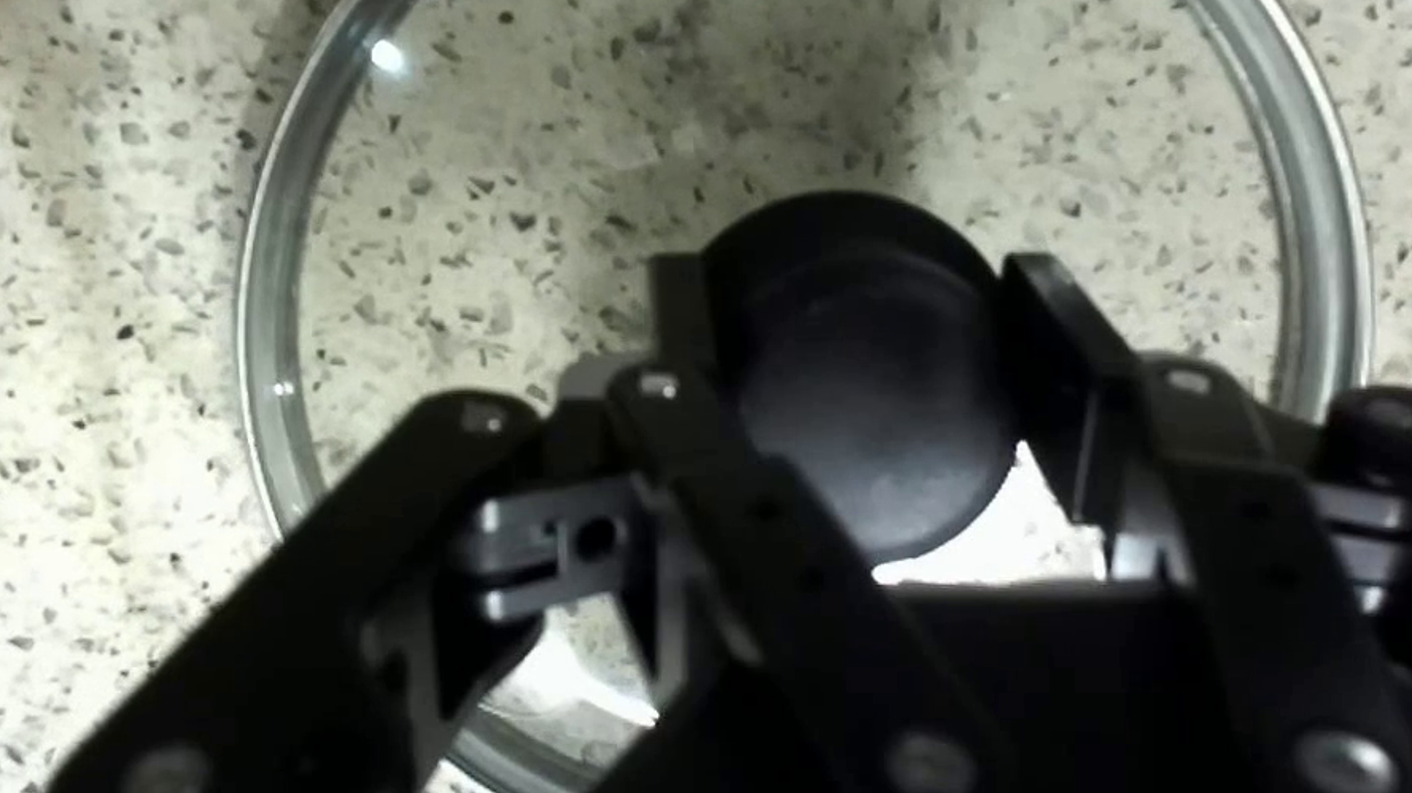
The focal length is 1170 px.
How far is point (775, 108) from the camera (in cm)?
20.4
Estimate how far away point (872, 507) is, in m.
0.159
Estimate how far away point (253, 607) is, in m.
0.093
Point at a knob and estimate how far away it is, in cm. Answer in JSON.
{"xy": [875, 431], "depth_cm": 15.7}
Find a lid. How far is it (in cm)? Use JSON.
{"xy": [770, 34], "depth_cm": 20.2}
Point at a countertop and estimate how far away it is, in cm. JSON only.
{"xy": [56, 334], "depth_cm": 20.2}
